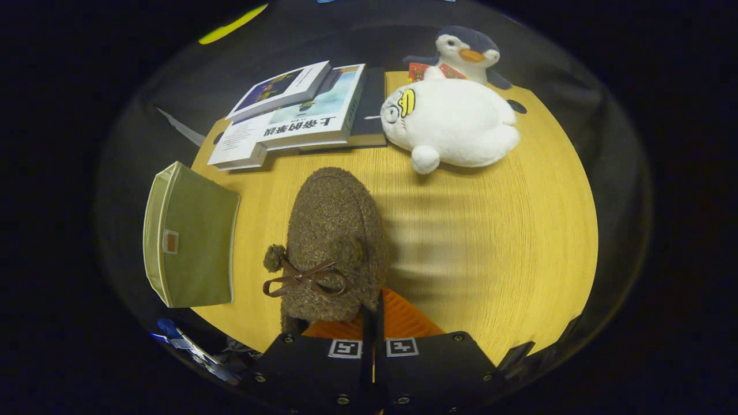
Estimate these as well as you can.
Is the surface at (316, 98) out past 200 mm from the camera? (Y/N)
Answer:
Y
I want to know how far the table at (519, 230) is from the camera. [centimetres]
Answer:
23.0 cm
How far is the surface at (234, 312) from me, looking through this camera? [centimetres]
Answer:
27.1 cm
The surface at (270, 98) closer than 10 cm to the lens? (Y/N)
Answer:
N
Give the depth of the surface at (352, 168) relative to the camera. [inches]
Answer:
12.0 in
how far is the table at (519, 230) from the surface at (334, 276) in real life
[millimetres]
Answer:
279 mm
